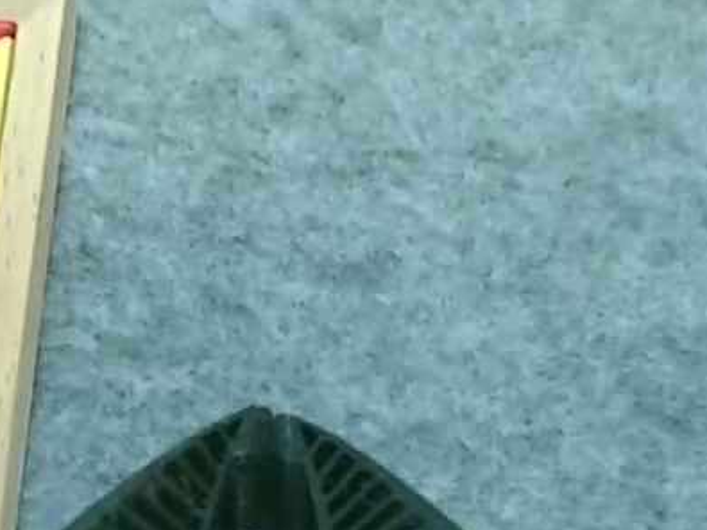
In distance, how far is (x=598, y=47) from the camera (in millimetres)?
175

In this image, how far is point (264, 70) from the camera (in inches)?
6.74

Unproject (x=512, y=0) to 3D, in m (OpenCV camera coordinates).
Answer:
(0.034, -0.057, 0.176)

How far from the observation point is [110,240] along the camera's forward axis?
0.533ft

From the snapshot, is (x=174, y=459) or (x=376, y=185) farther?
(x=376, y=185)

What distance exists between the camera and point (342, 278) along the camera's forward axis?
16.2 centimetres

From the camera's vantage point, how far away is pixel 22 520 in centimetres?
15.0

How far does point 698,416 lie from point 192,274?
0.102 m

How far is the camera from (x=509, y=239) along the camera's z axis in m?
0.164

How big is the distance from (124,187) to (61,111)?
2.0 cm

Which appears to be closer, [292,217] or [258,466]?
[258,466]

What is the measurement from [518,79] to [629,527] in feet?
0.301

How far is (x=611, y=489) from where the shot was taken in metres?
0.154

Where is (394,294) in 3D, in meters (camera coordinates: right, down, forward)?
(0.008, 0.006, 0.161)

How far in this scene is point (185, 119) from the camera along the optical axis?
169mm

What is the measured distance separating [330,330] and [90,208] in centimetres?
5.5

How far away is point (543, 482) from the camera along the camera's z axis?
0.505 ft

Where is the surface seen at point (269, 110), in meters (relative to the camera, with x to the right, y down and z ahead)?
(-0.018, -0.032, 0.169)

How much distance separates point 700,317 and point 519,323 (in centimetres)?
3.5

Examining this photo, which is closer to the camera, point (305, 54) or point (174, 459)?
point (174, 459)
